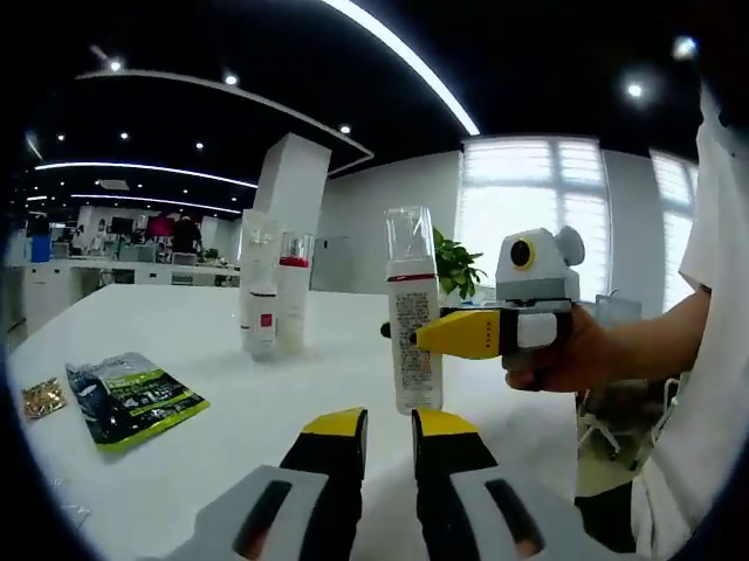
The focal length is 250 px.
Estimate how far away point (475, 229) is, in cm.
239.2
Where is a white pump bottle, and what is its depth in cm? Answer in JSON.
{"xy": [412, 310], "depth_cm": 13.7}
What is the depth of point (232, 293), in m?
0.744
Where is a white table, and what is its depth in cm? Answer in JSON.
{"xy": [222, 466], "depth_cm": 9.3}
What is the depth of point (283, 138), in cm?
247.5
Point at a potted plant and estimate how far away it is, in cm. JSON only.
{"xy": [458, 267], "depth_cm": 106.3}
